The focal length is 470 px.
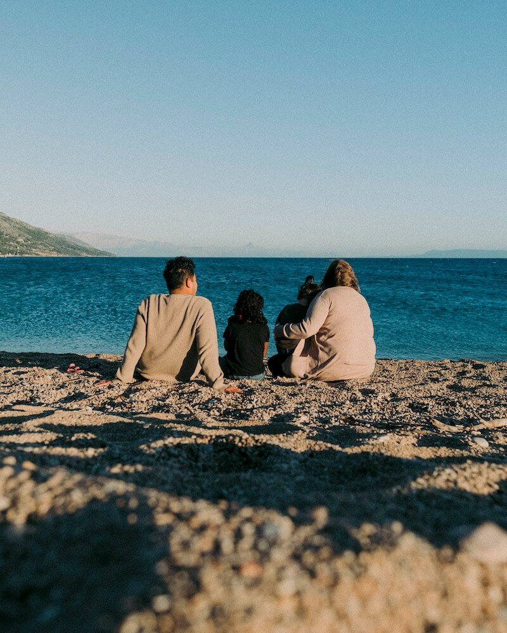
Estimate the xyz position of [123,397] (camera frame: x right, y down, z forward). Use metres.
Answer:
(-1.31, 0.82, 4.71)

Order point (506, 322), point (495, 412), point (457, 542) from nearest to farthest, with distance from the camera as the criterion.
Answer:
point (457, 542) → point (495, 412) → point (506, 322)

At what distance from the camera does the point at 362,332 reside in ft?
19.1

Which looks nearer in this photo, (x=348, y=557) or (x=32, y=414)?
(x=348, y=557)

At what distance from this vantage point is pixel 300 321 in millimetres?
6043

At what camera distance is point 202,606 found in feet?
3.84

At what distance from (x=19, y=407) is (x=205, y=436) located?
2286mm

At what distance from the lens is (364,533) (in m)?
1.54

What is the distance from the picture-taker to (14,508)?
1.63 meters

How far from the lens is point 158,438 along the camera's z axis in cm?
288

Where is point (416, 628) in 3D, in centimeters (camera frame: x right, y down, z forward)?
(43, 82, 122)

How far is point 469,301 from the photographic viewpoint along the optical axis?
24.1 metres

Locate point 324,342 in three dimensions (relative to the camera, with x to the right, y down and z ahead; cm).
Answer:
(90, 33, 589)

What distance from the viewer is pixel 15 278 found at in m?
35.7

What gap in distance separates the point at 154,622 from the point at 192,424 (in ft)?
7.85

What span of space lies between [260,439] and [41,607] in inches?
66.8

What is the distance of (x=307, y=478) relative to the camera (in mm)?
2260

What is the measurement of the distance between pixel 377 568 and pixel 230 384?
4.39 m

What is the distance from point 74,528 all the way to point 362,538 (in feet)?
3.08

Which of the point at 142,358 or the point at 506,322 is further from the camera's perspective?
the point at 506,322

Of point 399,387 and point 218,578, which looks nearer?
point 218,578

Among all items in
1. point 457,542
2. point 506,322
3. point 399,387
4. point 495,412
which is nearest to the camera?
point 457,542

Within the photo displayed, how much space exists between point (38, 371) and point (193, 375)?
91.4 inches
